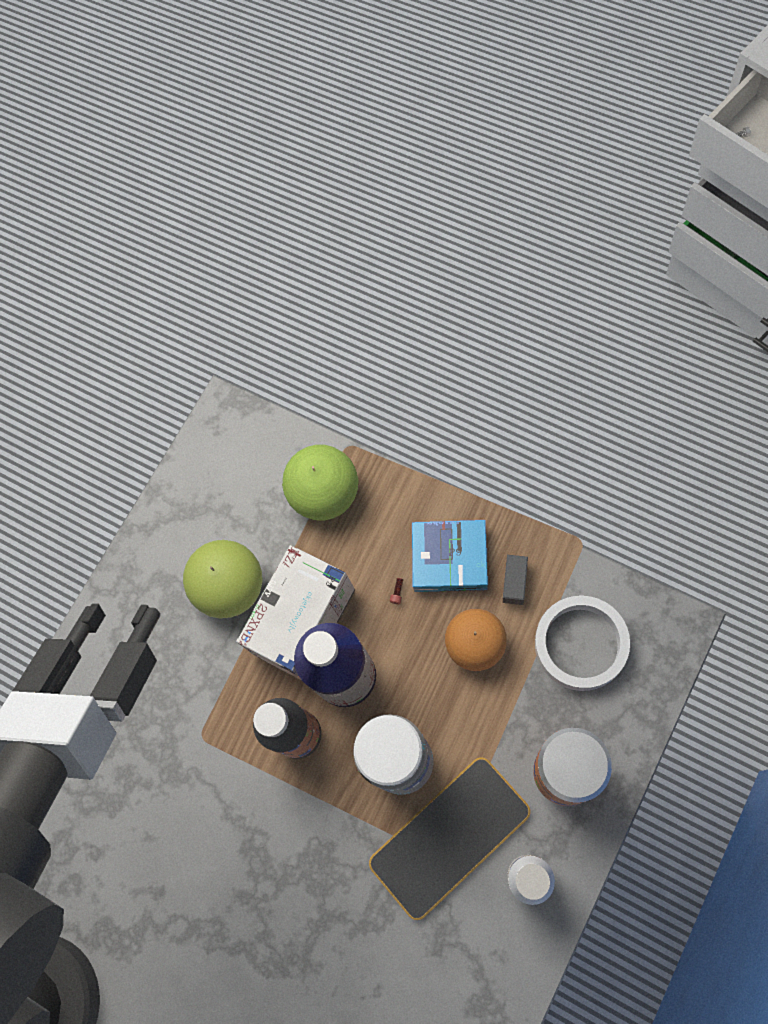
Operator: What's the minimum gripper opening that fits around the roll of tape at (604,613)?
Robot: approx. 3.8in
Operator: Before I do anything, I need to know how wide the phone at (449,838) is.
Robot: approx. 3.0in
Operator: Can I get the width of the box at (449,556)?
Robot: approx. 3.1in
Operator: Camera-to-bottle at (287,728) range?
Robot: approx. 37.5in
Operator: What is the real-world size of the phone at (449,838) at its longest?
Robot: approx. 6.3in
